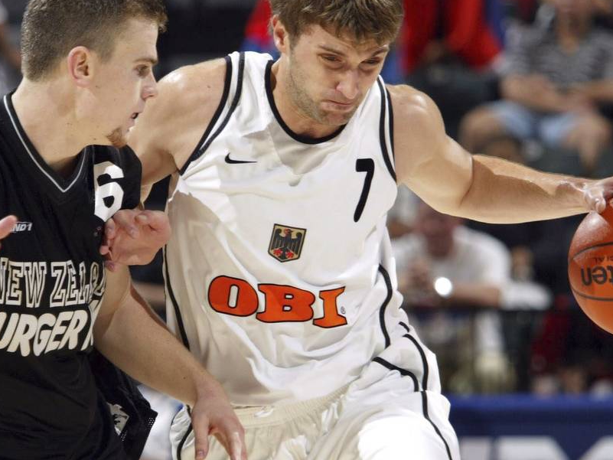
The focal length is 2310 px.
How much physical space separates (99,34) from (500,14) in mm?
11426

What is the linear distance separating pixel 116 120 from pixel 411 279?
674cm

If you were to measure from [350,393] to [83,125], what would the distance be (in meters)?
1.56

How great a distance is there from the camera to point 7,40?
15171 mm

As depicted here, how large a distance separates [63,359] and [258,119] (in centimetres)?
121

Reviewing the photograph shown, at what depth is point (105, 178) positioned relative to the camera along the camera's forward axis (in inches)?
242

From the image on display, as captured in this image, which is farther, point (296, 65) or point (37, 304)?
point (296, 65)

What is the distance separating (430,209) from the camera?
41.8 feet

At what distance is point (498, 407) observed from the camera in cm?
1051

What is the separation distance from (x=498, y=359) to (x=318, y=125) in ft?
16.8

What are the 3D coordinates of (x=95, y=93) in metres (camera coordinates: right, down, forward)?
(-0.52, -0.33, 5.63)

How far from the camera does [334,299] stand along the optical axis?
6.86 m

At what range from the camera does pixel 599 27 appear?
16350mm

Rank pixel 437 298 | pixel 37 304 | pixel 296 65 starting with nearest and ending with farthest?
pixel 37 304, pixel 296 65, pixel 437 298

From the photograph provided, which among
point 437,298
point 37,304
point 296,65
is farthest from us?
point 437,298

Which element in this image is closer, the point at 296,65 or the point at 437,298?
the point at 296,65

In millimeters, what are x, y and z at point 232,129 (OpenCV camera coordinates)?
(-218, -294, 6778)

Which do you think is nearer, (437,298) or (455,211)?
(455,211)

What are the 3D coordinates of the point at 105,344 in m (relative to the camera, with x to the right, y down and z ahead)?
(-0.57, 0.32, 6.55)

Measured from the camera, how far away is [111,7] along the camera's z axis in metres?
5.68

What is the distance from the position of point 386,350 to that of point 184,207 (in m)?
0.79

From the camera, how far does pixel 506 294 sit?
1288cm

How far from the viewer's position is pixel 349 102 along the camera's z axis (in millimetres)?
6476
